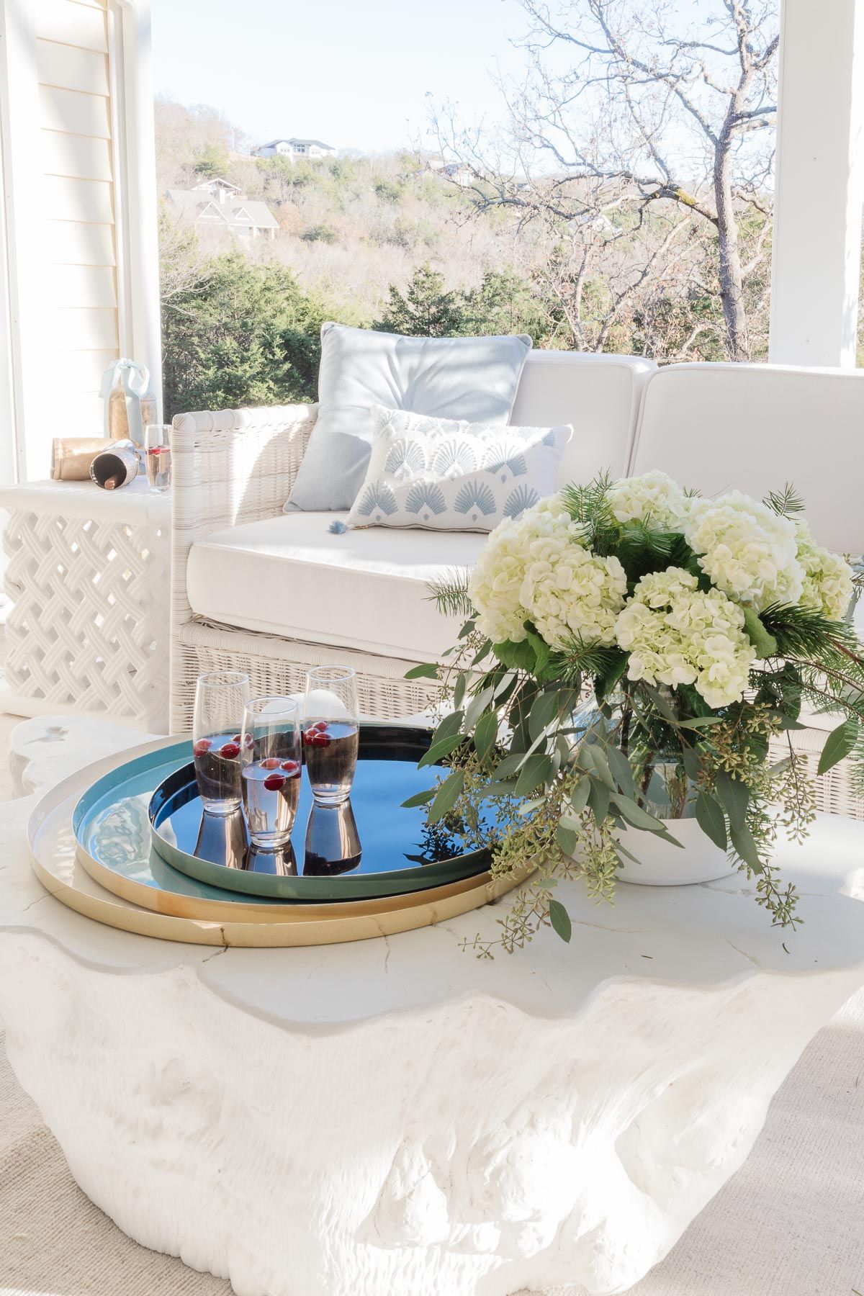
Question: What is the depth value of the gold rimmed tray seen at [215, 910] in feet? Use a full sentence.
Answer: The distance between the lens and the gold rimmed tray seen at [215, 910] is 6.2ft.

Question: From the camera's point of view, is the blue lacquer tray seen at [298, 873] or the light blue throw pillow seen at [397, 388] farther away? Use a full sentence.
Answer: In this photo, of the light blue throw pillow seen at [397, 388] and the blue lacquer tray seen at [298, 873], the more distant one is the light blue throw pillow.

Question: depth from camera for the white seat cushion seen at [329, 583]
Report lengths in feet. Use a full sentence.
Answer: Measured from the camera, the white seat cushion seen at [329, 583] is 10.1ft away.

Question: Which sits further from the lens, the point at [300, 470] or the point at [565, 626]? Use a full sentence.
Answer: Checking the point at [565, 626] against the point at [300, 470], the farther from the camera turns out to be the point at [300, 470].

